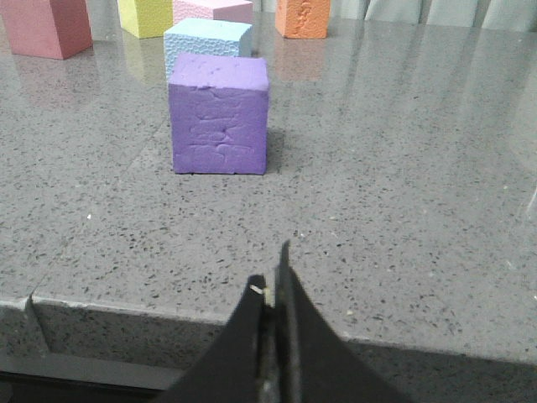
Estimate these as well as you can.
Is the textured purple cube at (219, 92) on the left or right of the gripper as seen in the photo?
Left, that's it.
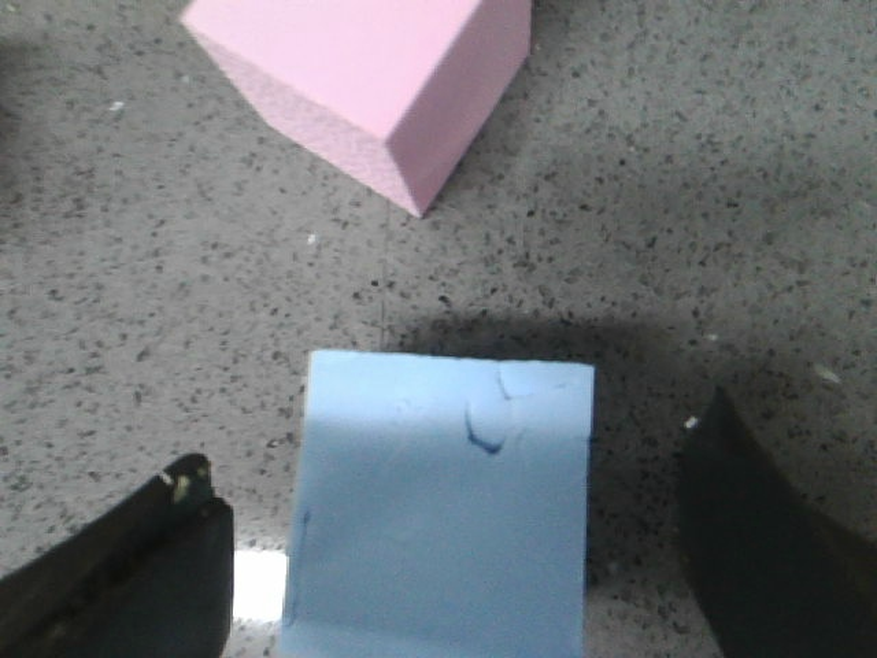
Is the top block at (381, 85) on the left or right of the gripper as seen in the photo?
Left, that's it.
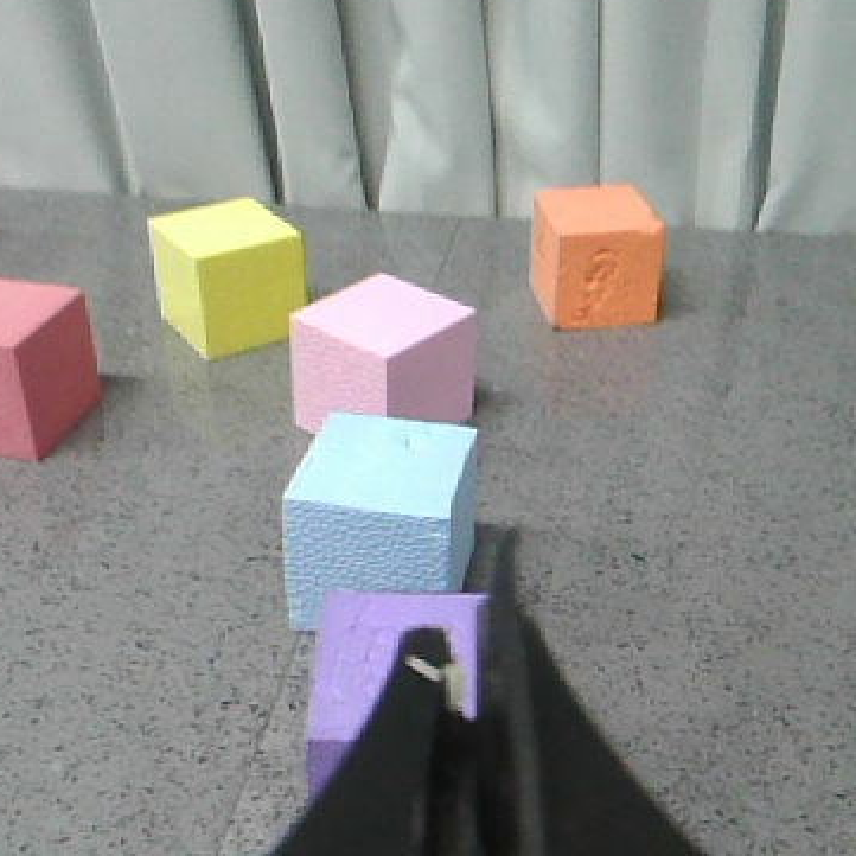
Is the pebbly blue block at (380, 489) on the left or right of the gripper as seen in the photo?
Left, that's it.
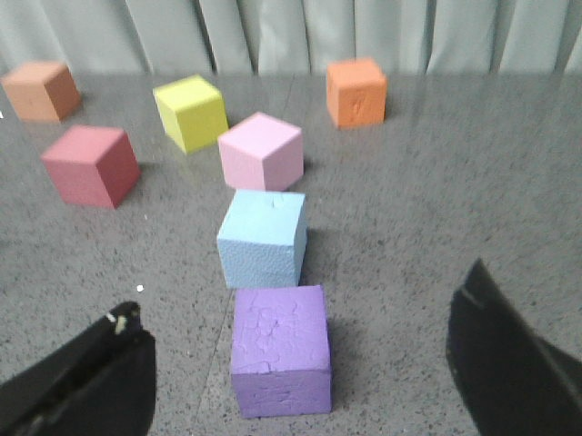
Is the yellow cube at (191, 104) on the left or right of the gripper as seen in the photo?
Left, that's it.
